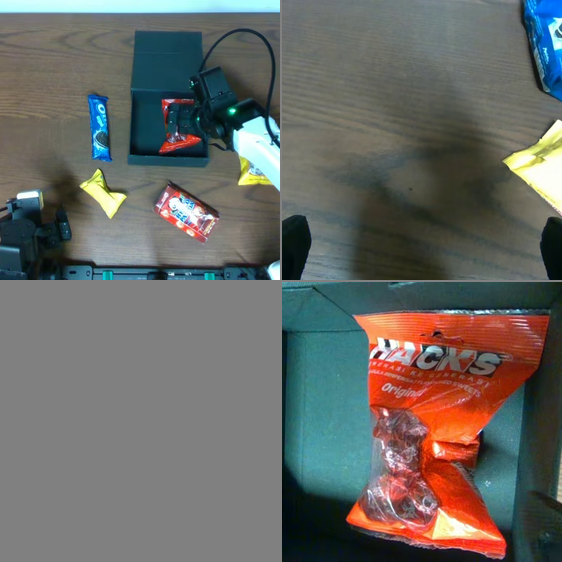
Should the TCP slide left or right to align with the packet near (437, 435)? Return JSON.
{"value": "right"}
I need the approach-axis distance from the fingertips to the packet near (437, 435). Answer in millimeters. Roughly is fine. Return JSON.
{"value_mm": 56}
